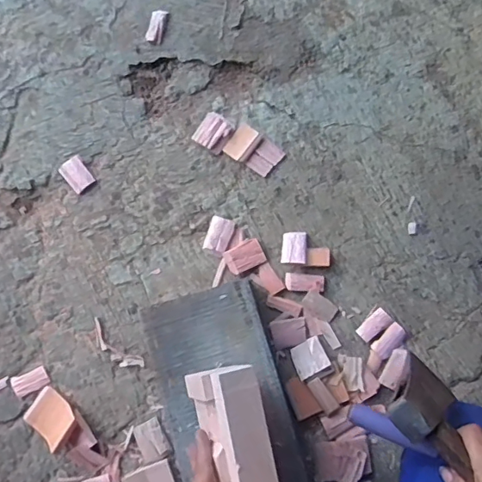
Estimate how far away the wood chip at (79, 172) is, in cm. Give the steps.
Opposite edges: (66, 161), (88, 188)
Real span ≈ 5.1 cm
Span in the image = √((88 - 66)² + (188 - 161)²) = 35 px
Focal length ≈ 500 px
Distance = focal length × real span / span in the image = 500 × 5.1 / 35 = 72.9 cm
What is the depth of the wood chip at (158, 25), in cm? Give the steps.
Opposite edges: (161, 10), (151, 43)
Real span ≈ 5.3 cm
Span in the image = √((161 - 151)² + (43 - 10)²) = 34 px
Distance = focal length × real span / span in the image = 500 × 5.3 / 34 = 77.9 cm
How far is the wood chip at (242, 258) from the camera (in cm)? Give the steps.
Opposite edges: (226, 265), (262, 248)
Real span ≈ 5.7 cm
Span in the image = √((262 - 226)² + (265 - 248)²) = 40 px
Distance = focal length × real span / span in the image = 500 × 5.7 / 40 = 71.2 cm
